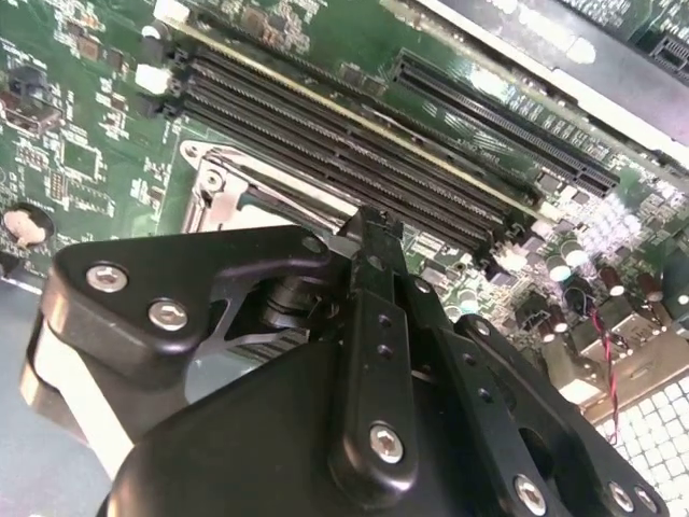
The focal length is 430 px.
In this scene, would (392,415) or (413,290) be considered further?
(413,290)

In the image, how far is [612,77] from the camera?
7.7cm

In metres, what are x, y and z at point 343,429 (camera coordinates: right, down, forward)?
(0.000, 0.025, 0.062)

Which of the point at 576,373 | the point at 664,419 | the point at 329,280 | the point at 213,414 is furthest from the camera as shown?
the point at 576,373

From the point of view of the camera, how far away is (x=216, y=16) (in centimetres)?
14.3

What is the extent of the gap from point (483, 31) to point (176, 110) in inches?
4.59

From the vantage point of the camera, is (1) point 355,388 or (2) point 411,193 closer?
(1) point 355,388

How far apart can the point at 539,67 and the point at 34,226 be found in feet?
0.73

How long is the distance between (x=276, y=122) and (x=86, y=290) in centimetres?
11.0

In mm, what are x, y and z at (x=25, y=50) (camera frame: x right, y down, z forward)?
(-119, -78, 159)

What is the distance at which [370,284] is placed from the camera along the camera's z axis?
0.352 ft

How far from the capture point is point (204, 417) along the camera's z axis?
0.06 metres

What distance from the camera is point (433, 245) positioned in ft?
0.62

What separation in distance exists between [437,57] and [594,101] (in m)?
0.07

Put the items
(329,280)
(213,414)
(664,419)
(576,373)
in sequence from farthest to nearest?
1. (576,373)
2. (664,419)
3. (329,280)
4. (213,414)

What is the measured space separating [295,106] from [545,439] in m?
0.13

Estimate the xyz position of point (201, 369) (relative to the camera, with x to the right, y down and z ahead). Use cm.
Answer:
(-7.9, 6.4, 23.9)

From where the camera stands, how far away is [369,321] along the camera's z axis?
0.290 feet

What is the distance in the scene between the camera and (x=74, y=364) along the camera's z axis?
2.65 inches

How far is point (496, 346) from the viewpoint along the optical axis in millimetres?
111

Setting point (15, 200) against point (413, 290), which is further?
point (15, 200)

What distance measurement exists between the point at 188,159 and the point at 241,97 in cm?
3.7

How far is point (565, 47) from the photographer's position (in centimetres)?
7.5
